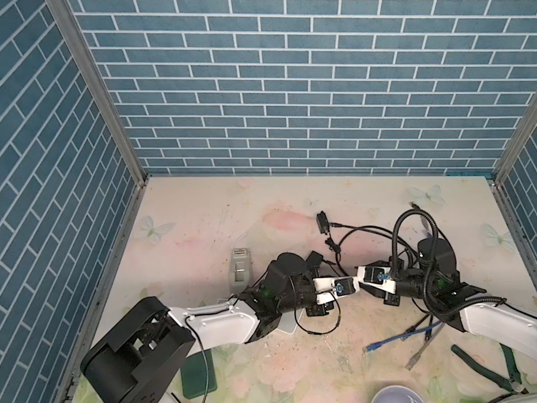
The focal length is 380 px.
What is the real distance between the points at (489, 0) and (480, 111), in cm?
31.5
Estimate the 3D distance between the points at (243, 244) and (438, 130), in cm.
67.5
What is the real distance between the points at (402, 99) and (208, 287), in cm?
74.0
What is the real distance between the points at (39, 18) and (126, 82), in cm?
23.3
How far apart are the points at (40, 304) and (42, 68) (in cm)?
50.9
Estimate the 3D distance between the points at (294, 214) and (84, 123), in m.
0.608
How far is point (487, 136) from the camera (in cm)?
116.8
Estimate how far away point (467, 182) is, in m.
1.251
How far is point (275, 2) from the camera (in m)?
0.858
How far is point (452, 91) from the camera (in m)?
1.040
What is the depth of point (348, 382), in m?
0.834
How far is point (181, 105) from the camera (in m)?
1.074
